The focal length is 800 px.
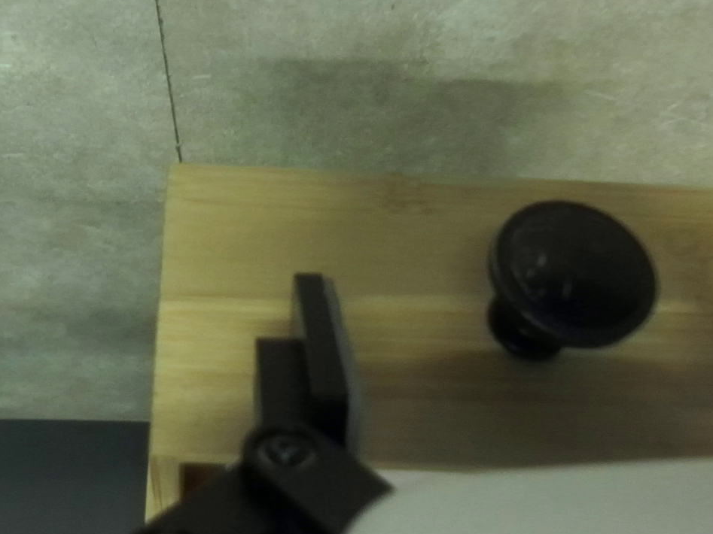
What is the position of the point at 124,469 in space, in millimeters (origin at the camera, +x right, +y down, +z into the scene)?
(-180, 159, 606)

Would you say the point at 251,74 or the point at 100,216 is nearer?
the point at 251,74

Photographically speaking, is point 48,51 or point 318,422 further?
point 48,51

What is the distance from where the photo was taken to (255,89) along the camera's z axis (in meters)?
0.288

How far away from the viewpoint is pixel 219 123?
0.997ft

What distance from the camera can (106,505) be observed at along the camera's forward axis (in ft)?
1.956

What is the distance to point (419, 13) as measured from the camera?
26.5 centimetres

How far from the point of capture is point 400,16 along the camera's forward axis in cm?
26.5

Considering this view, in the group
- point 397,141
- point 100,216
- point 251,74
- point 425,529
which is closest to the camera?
point 425,529

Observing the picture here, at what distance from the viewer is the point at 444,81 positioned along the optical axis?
294 mm

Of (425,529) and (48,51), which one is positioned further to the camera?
(48,51)

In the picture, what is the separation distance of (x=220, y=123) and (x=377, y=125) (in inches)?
2.35

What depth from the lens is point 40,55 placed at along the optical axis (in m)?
0.264

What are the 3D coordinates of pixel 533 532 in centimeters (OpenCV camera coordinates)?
(1.6, 2.5, 7.8)

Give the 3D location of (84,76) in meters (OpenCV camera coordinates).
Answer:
(-0.096, -0.068, 0.274)

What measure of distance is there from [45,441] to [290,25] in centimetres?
46.1

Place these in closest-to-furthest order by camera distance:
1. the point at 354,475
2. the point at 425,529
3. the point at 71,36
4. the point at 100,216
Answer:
the point at 425,529, the point at 354,475, the point at 71,36, the point at 100,216

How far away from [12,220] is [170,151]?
0.094 meters

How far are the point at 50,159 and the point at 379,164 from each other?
13.4cm

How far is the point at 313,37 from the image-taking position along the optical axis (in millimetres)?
269

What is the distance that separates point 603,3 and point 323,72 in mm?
90

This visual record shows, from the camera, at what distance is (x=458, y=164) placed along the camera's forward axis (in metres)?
0.338

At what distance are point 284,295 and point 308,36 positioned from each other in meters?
0.120
